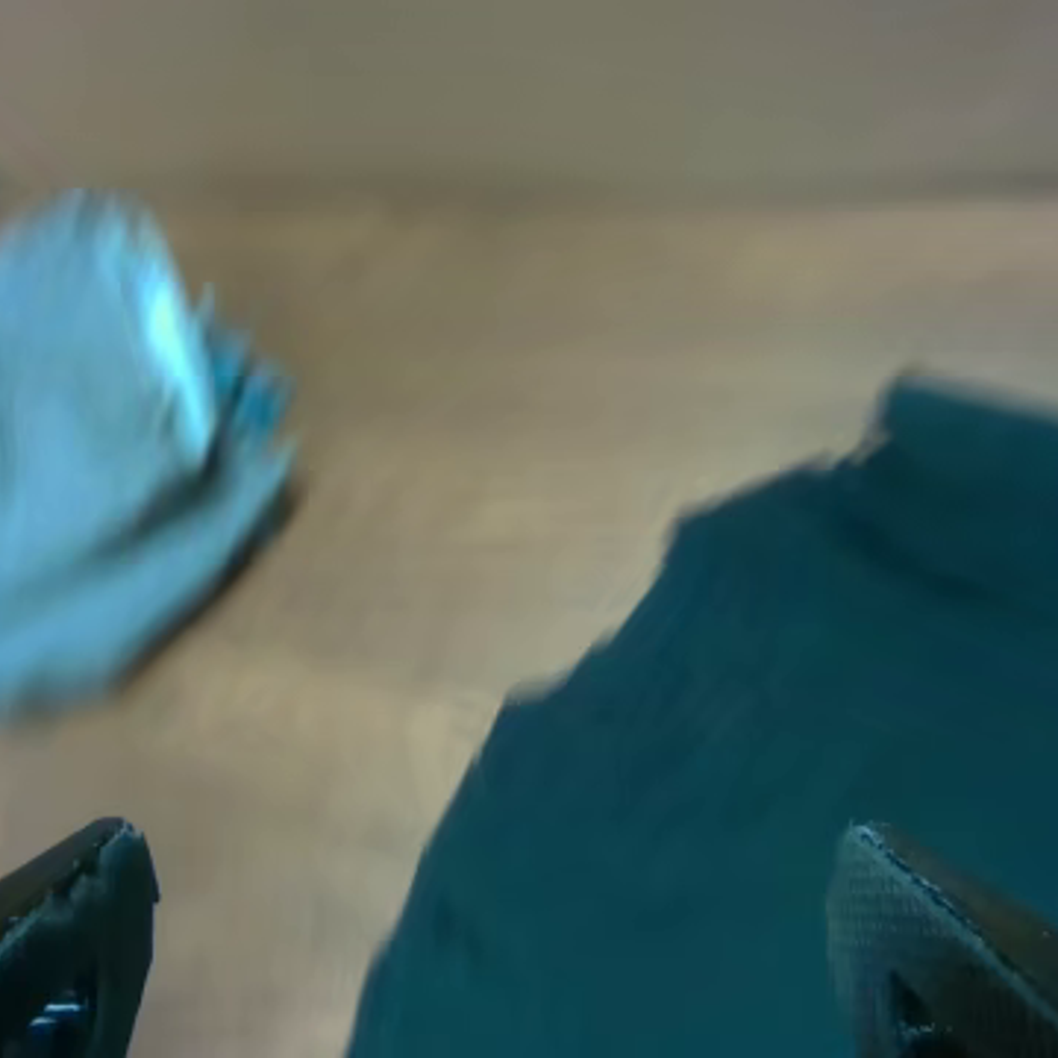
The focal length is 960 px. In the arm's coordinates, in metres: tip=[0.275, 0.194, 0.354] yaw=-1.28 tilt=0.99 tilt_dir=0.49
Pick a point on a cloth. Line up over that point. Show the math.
Cloth: pixel (912, 656)
Where the gripper would land: (740, 1033)
Gap right in the picture ≈ 0.100 m
Gap up in the picture ≈ 0.159 m
Picture right, in the arm's axes = (cos(yaw), sin(yaw)) = (cos(-1.28), sin(-1.28)) = (0.287, -0.958)
Picture up, in the arm's axes = (-sin(yaw), cos(yaw)) = (0.958, 0.287)
Move = gap right × picture right + gap up × picture up = 0.100 × (0.287, -0.958) + 0.159 × (0.958, 0.287) = (0.181, -0.050) m
New position = tip + move = (0.275, 0.194) + (0.181, -0.050) = (0.456, 0.144) m
Length of the move = √(0.181² + (-0.050)²) = 0.188 m
Lined up to begin with (within 0.02 m)? 0.188 ≥ 0.02, so no
